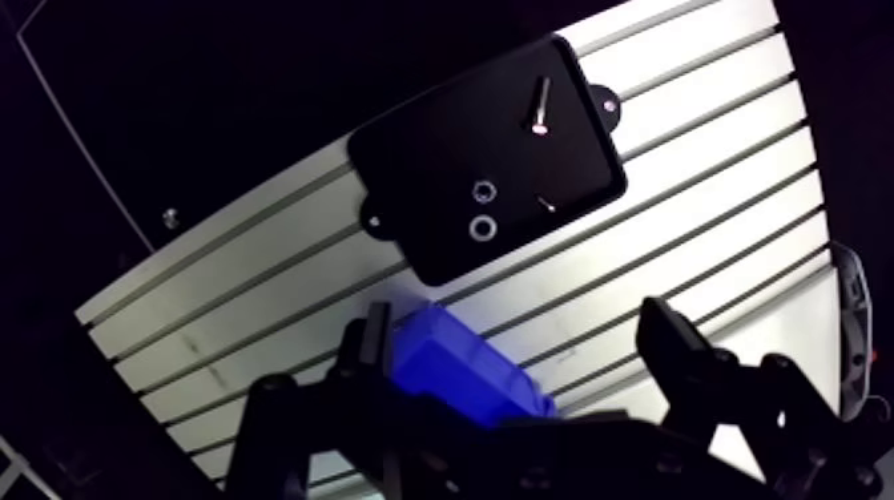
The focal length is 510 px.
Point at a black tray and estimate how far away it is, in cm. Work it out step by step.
Pixel: (439, 161)
Opposite edges: (447, 81), (528, 242)
Size in the image = sqrt((528 - 447)^2 + (242 - 81)^2) = 180 px
Physical size: about 15.3 cm
Distance = focal length * physical size / size in the image = 510 * 15.3 / 180 = 43.4 cm
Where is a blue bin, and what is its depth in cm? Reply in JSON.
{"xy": [459, 365], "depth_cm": 41.0}
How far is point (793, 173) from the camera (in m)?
0.423
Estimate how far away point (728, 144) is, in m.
0.411
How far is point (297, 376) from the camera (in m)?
0.503
